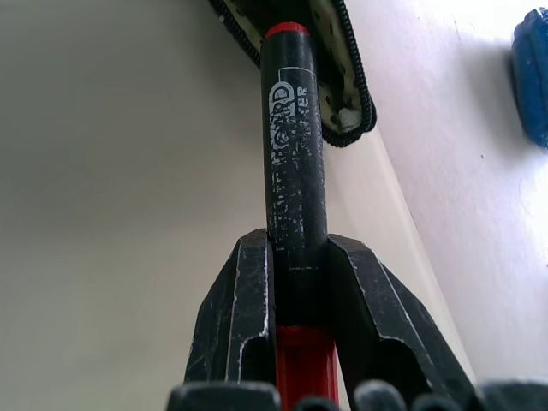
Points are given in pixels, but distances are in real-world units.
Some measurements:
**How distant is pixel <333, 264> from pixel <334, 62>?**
102 mm

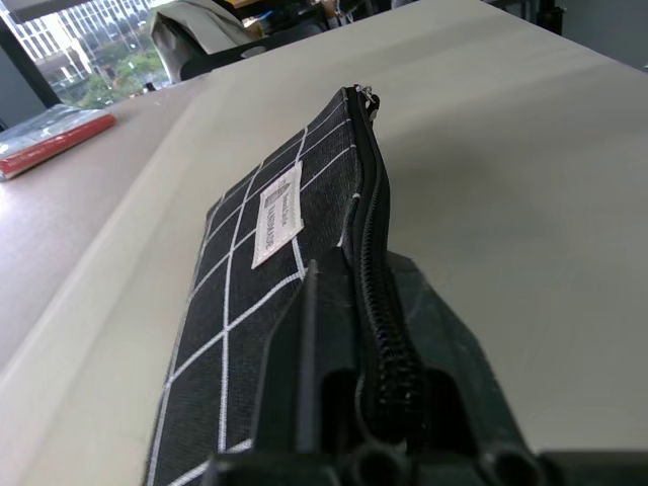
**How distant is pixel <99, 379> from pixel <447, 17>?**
507 mm

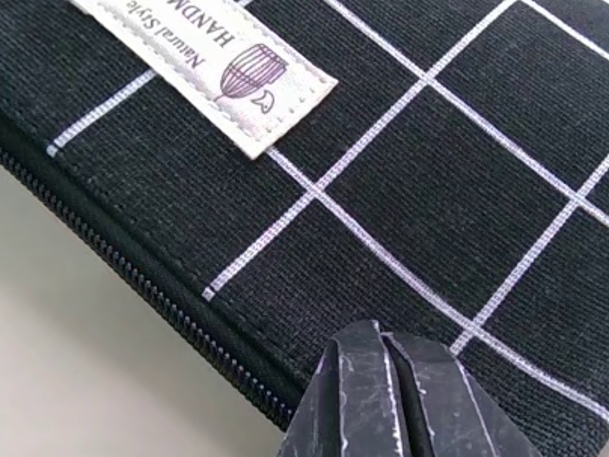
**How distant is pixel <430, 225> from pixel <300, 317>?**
32 mm

